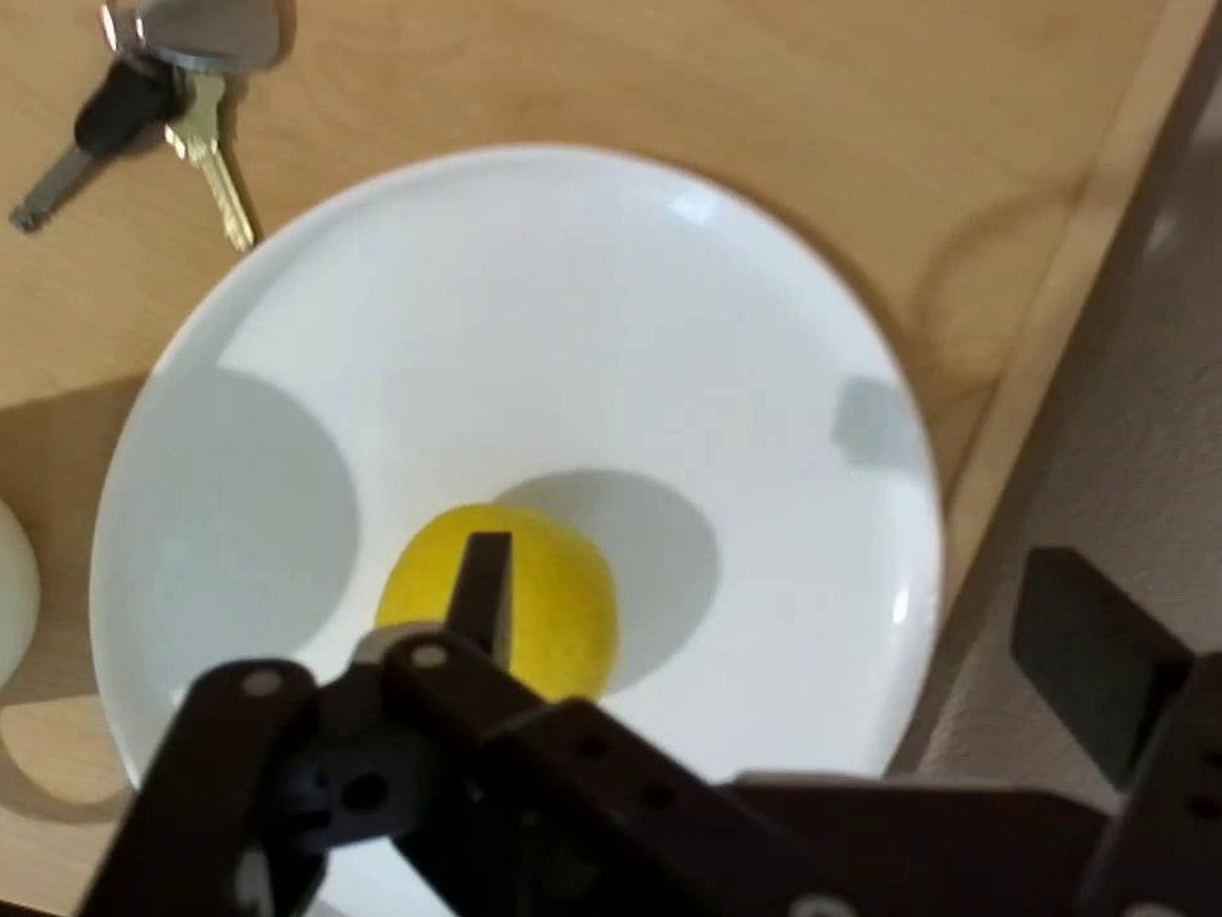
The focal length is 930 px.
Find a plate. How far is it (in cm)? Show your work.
Location: (553, 307)
Endpoints: (109, 470), (931, 458)
Size in the image = √((931 - 109)² + (470 - 458)²) = 822 px
Physical size ≈ 25.6 cm
Distance = focal length × physical size / size in the image = 930 × 25.6 / 822 = 29.0 cm
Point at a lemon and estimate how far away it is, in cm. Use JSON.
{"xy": [564, 613], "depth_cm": 24.3}
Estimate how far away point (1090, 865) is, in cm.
8.2
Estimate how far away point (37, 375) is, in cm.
26.9
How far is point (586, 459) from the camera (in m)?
0.30
